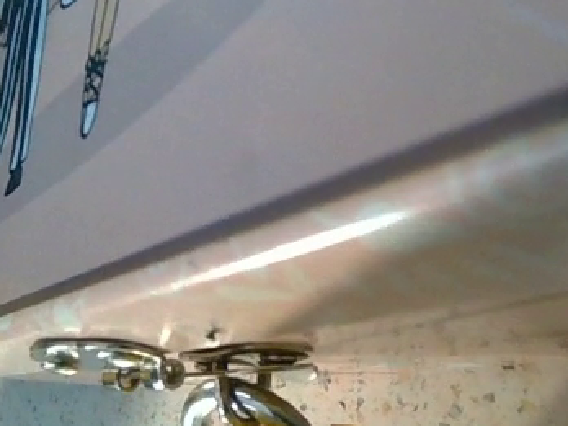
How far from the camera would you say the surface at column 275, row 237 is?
The depth is 0.050 metres.
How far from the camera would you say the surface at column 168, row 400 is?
The depth is 0.205 metres.
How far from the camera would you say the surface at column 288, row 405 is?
The depth is 0.087 metres.
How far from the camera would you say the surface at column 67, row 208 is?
The depth is 0.080 metres.
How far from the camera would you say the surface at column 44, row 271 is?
The depth is 0.079 metres.
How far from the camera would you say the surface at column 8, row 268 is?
The depth is 0.089 metres.
